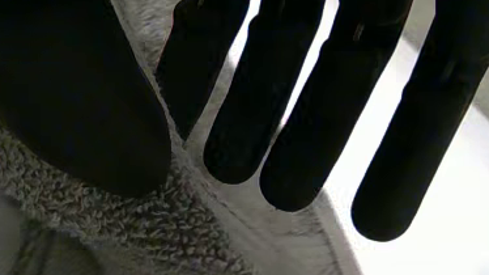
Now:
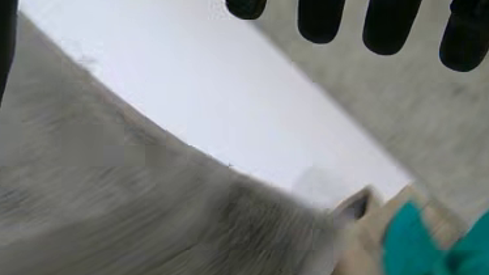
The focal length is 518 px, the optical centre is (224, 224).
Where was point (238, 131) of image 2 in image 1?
[479, 202]
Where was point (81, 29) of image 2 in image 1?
hidden
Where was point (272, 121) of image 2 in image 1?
out of view
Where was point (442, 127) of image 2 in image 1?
out of view
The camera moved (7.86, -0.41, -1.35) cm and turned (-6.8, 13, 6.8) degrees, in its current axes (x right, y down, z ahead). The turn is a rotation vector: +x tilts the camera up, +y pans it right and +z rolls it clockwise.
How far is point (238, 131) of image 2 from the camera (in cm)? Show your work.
Match in image 1: (479, 202)
Lens distortion: small
Corrected for the turn = (479, 202) rotated by (6.8, -13, -6.8) degrees = (341, 122)
Disparity in x = 341 - 238 = 103 px
Pixels from centre = 341 - 224 = 117 px
Depth = (focal length · move right - pixels from centre · move ahead) / disparity = (518 · 7.86 - 117 · (-1.35)) / 103 = (4071.48 - (-157.95)) / 103 = 4229.43 / 103 = 41.1 cm
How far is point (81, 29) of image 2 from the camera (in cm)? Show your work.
Match in image 1: hidden, so can't triangulate
Depth by eye ≈ 36.1 cm
